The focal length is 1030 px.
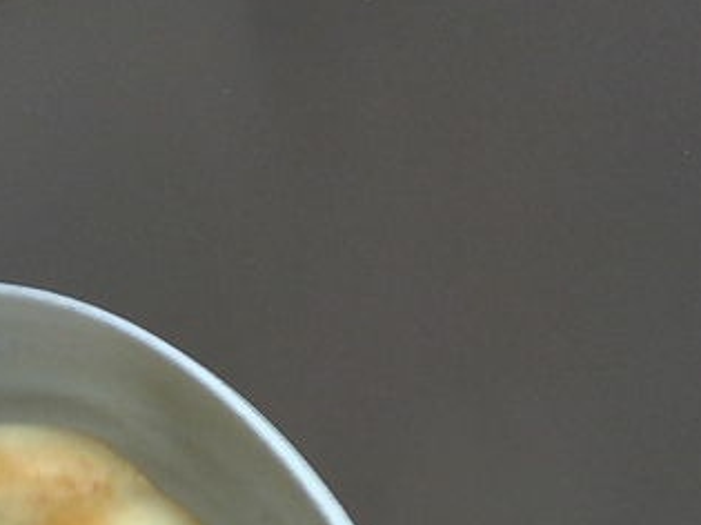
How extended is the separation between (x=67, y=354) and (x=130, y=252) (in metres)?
0.220

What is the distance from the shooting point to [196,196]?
394mm

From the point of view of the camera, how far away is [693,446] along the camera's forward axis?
0.312m

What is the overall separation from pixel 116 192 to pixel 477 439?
0.569 ft

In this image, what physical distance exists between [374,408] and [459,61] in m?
0.123

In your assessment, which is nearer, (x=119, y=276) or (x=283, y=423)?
(x=283, y=423)

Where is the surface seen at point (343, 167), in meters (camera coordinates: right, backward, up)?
(-0.002, -0.370, 0.033)

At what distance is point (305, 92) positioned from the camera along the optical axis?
37.9cm

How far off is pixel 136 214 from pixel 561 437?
0.185 m

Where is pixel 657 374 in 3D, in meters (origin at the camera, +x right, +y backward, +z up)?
(0.096, -0.318, -0.035)

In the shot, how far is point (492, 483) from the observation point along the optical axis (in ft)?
1.105

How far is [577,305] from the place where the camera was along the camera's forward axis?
33.1 centimetres

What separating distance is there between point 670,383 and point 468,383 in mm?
66

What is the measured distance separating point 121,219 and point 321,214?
0.284 ft

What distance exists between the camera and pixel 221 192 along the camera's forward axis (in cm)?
39.0

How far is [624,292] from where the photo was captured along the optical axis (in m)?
0.325

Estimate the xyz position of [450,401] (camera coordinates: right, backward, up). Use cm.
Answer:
(3.4, -34.5, -4.7)

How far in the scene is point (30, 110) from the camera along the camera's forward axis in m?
0.430

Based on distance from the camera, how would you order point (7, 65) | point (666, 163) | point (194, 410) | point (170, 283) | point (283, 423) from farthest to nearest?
point (7, 65) > point (170, 283) > point (283, 423) > point (666, 163) > point (194, 410)

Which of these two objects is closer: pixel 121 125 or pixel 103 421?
pixel 103 421

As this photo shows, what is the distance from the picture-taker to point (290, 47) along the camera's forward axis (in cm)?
38.3

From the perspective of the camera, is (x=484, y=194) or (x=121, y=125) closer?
(x=484, y=194)

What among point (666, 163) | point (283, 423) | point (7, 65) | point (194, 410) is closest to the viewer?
point (194, 410)
